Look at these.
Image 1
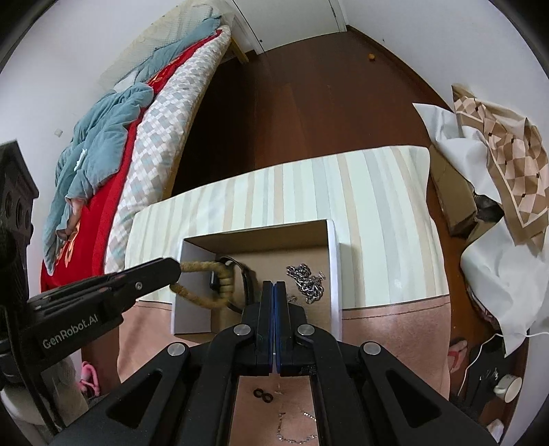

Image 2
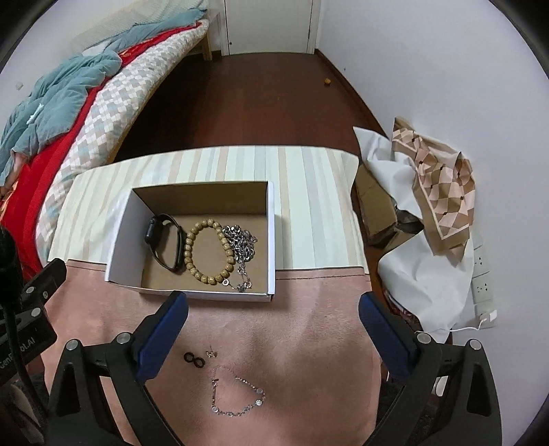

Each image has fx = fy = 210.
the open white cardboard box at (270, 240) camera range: 0.194 metres
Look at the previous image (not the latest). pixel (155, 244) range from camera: 0.373 metres
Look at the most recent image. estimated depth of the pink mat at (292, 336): 0.223 metres
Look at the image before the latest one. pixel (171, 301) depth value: 0.310 metres
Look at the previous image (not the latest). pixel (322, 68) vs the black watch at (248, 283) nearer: The black watch at (248, 283)
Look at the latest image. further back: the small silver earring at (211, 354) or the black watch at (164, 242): The black watch
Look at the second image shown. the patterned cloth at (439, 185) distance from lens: 0.503 metres
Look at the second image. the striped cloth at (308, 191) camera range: 0.303 metres
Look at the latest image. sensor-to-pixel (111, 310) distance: 0.220 metres
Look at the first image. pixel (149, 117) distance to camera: 0.587 metres
